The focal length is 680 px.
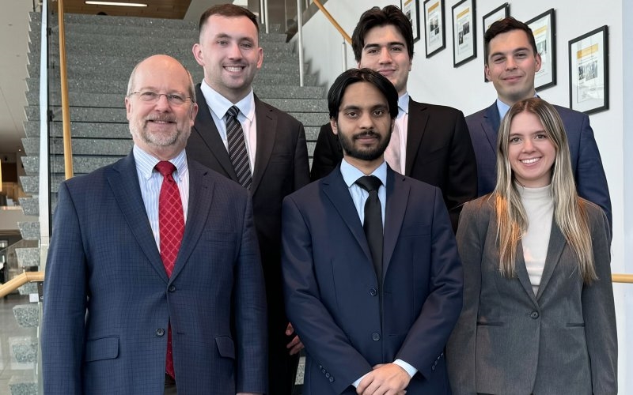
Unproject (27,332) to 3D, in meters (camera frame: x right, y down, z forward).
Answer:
(-1.40, 0.65, 3.31)

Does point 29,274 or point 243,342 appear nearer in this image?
point 243,342

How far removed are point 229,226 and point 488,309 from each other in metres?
0.82

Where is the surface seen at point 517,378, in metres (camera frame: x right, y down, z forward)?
(0.59, 0.53, 1.99)

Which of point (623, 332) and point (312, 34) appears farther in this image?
point (312, 34)

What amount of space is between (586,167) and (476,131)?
17.3 inches

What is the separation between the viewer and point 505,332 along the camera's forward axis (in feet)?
6.63

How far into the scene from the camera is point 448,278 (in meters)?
1.96

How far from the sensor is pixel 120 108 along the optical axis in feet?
18.6

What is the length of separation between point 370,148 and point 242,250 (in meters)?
0.49

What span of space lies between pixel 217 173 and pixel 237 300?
1.23 ft

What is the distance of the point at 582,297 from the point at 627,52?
1.80m

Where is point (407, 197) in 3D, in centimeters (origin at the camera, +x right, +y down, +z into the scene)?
(27, 0, 204)

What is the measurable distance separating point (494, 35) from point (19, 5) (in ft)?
28.0

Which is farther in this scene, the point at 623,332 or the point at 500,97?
the point at 623,332

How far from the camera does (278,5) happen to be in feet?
27.0

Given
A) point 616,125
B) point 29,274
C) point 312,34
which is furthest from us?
point 312,34

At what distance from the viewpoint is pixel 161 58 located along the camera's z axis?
6.18 ft

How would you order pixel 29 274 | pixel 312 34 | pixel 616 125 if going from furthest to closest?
pixel 312 34 → pixel 616 125 → pixel 29 274

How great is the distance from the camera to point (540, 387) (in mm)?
1991

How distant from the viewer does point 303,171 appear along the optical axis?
2330 millimetres

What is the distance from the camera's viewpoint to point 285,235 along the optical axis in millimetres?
2029

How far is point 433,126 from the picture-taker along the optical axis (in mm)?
2342
